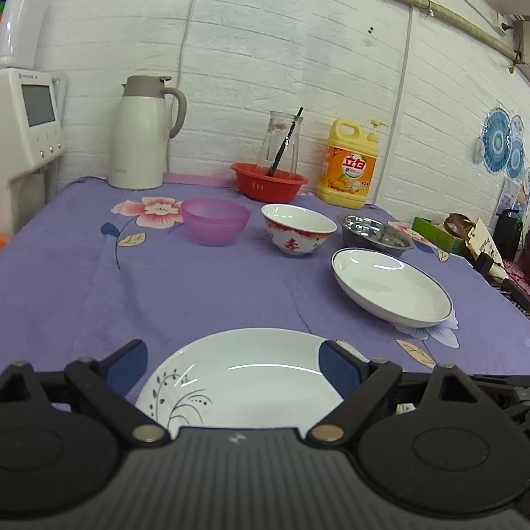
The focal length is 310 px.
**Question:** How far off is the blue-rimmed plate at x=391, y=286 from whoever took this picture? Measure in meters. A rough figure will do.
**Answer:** Around 0.39 meters

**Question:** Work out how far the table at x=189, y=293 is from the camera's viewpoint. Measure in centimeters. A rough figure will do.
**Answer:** Around 30 centimeters

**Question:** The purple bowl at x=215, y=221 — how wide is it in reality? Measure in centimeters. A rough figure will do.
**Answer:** Around 9 centimeters

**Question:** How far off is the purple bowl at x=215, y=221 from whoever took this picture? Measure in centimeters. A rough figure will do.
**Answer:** Around 38 centimeters

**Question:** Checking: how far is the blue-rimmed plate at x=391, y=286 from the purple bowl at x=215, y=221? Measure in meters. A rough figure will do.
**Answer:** Around 0.26 meters

